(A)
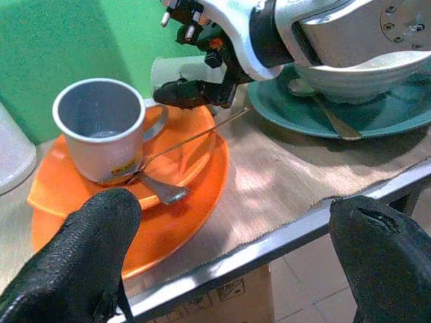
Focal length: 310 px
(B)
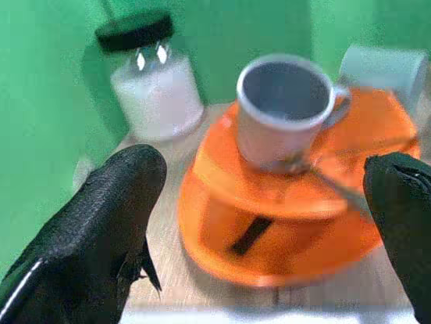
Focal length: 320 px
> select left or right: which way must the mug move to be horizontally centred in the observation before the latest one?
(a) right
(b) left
a
